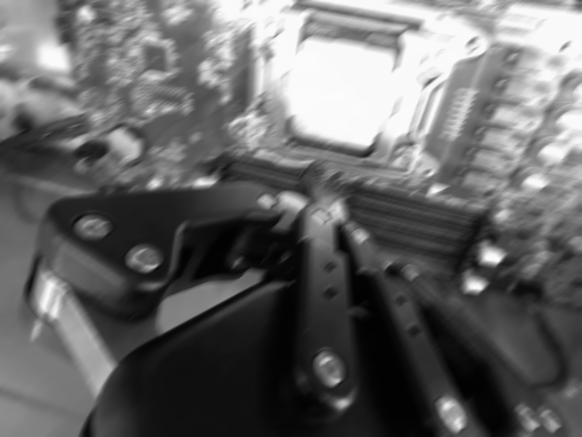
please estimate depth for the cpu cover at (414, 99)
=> 153 mm
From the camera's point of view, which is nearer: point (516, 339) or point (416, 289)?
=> Point (416, 289)
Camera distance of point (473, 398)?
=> 86 mm
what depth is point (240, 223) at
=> 101 mm
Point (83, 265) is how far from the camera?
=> 67 mm
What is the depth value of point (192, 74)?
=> 176 mm
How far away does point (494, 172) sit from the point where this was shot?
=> 165 mm
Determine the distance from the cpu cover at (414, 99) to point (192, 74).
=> 105 mm
